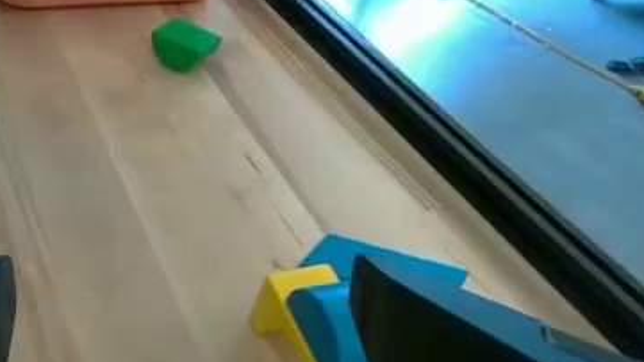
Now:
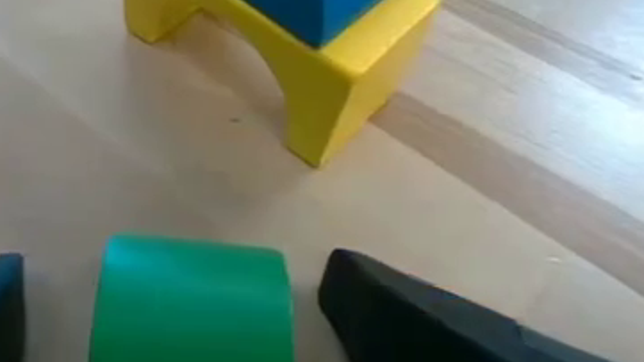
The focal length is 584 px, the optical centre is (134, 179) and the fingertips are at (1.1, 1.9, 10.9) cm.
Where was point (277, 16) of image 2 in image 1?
out of view
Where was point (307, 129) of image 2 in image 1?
out of view
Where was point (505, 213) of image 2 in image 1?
out of view
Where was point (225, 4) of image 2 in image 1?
[299, 344]
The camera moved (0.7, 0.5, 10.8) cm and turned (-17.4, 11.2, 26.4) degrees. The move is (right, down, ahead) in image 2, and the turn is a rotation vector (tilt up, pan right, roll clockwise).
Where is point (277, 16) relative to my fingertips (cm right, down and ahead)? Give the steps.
Same point in image 1: out of view, so can't triangulate
Depth ~ 10.1 cm
Right of the camera = (x - centre x) * depth / focal length = (277 - 134) * 10.1 / 584 = 2.5 cm
Down from the camera = (y - centre y) * depth / focal length = (16 - 179) * 10.1 / 584 = -2.8 cm
From the fingertips = (right, down, depth) - fingertips = (2.5, -2.8, 10.1) - (1.1, 1.9, 10.9) = (1.4, -4.7, -0.8) cm
Is that point where the fingertips would close? no
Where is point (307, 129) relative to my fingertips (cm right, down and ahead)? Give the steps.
Same point in image 1: out of view, so can't triangulate
Depth ~ 11.1 cm
Right of the camera = (x - centre x) * depth / focal length = (307 - 134) * 11.1 / 584 = 3.3 cm
Down from the camera = (y - centre y) * depth / focal length = (129 - 179) * 11.1 / 584 = -1.0 cm
From the fingertips = (right, down, depth) - fingertips = (3.3, -1.0, 11.1) - (1.1, 1.9, 10.9) = (2.2, -2.9, 0.2) cm
Is that point where the fingertips would close? no
